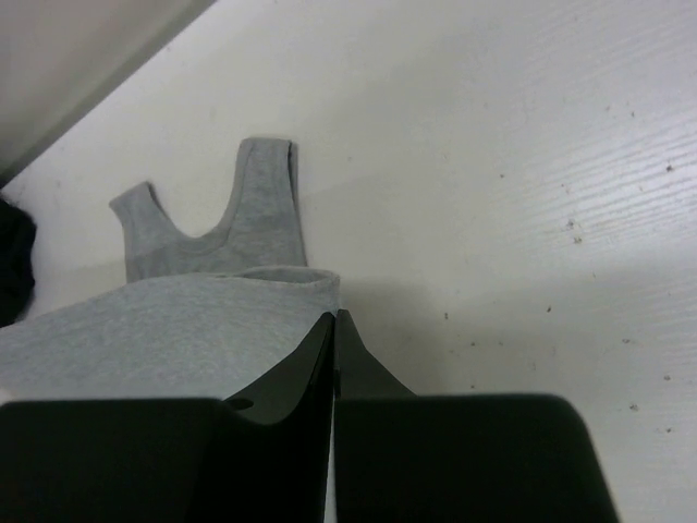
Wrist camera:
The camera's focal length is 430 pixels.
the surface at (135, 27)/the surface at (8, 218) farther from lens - the surface at (8, 218)
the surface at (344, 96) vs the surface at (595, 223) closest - the surface at (595, 223)
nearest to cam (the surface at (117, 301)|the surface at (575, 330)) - the surface at (575, 330)
